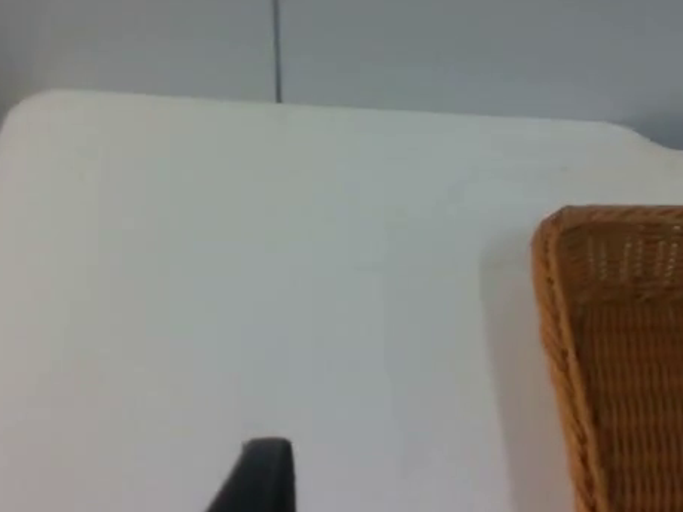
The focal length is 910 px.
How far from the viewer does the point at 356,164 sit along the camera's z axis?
70.6 centimetres

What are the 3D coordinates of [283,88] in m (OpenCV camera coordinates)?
(-0.047, -0.137, 0.744)

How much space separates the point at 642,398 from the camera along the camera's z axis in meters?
0.570

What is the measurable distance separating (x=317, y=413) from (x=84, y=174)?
27.2cm

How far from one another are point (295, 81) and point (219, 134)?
0.077 m

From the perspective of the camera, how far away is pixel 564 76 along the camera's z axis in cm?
72.2

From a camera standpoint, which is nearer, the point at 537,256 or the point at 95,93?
the point at 537,256

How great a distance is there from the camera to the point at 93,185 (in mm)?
680

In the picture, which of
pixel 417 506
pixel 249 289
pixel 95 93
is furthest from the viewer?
pixel 95 93

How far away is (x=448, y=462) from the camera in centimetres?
54.1

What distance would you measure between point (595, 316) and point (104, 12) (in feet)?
1.384

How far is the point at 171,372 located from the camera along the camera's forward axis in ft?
1.879

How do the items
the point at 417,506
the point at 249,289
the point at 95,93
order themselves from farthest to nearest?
the point at 95,93
the point at 249,289
the point at 417,506

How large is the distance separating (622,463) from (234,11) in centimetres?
41.8

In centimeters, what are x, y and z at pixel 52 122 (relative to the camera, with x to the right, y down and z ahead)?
(-23.0, -10.6, 72.4)

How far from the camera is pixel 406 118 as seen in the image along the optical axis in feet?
2.441

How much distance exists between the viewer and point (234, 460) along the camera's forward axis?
1.755 feet

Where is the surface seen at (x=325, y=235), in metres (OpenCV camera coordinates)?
(-0.012, -0.014, 0.655)

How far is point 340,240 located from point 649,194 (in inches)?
9.40

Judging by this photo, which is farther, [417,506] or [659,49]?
[659,49]

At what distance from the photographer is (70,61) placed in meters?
0.729

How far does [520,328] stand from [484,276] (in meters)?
0.048
